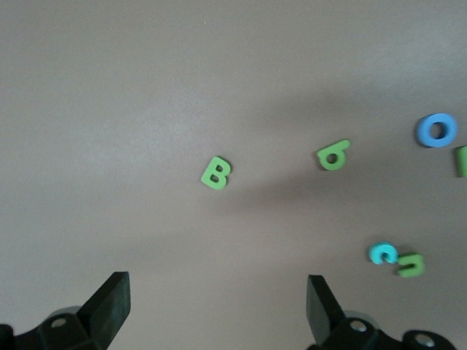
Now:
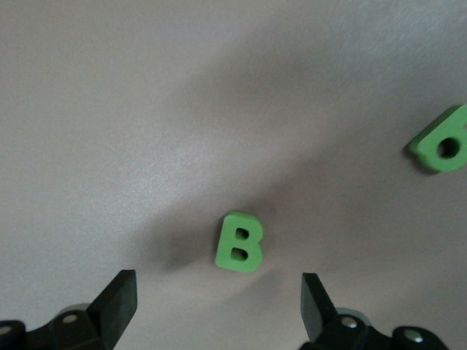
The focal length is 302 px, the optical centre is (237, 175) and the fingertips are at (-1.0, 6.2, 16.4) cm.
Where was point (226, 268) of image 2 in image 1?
[206, 184]
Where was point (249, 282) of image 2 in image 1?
[217, 194]
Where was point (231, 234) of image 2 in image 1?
[214, 167]
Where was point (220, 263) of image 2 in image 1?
[203, 180]
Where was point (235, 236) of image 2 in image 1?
[215, 168]
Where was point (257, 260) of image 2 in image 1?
[223, 184]
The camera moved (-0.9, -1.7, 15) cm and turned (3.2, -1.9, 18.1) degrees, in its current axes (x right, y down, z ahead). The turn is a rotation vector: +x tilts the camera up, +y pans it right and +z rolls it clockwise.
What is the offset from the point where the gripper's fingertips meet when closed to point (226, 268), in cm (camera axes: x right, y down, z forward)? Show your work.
Same point in image 1: (206, 184)
Lens distortion: small
With the camera's turn undone = (206, 184) rotated by (-3.2, 1.9, -18.1) degrees = (223, 208)
Parallax in y = 208 - 268 = -60 px
Pixels from centre = 208 - 175 = 33 px
Depth = (focal length * move down - pixels from centre * move ahead) / parallax = (302 * (-1.7) - 33 * 15) / (-60) = (-513.4 - 495) / (-60) = -1008.4 / (-60) = 16.8 cm
Right of the camera = (x - centre x) * depth / focal length = (226 - 237) * 16.8 / 302 = -0.6 cm
Down from the camera = (y - centre y) * depth / focal length = (268 - 175) * 16.8 / 302 = 5.2 cm
From the fingertips = (right, down, depth) - fingertips = (-0.6, 5.2, 16.8) - (-1.0, 6.2, 16.4) = (0.4, -1.0, 0.4) cm
Between the fingers? maybe
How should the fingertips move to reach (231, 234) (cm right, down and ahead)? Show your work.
Same point in image 1: (214, 167)
Lens distortion: small
With the camera's turn undone = (214, 167) rotated by (-3.2, 1.9, -18.1) degrees = (225, 190)
Parallax in y = 190 - 234 = -44 px
Pixels from centre = 190 - 175 = 15 px
Depth = (focal length * move down - pixels from centre * move ahead) / parallax = (302 * (-1.7) - 15 * 15) / (-44) = (-513.4 - 225) / (-44) = -738.4 / (-44) = 16.8 cm
Right of the camera = (x - centre x) * depth / focal length = (231 - 237) * 16.8 / 302 = -0.3 cm
Down from the camera = (y - centre y) * depth / focal length = (234 - 175) * 16.8 / 302 = 3.3 cm
From the fingertips = (right, down, depth) - fingertips = (-0.3, 3.3, 16.8) - (-1.0, 6.2, 16.4) = (0.7, -2.9, 0.4) cm
Between the fingers? no
